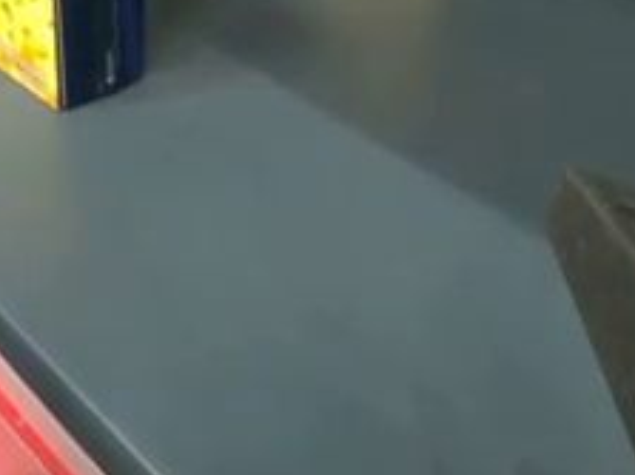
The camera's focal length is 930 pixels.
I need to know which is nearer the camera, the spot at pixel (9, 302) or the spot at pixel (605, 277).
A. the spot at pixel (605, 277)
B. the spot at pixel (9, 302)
A
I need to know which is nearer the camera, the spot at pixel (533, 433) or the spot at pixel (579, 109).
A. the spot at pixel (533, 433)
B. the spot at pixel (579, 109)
A
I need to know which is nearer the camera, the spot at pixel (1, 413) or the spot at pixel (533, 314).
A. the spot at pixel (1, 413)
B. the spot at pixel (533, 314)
A
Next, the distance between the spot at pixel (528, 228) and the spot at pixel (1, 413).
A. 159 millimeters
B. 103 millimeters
A
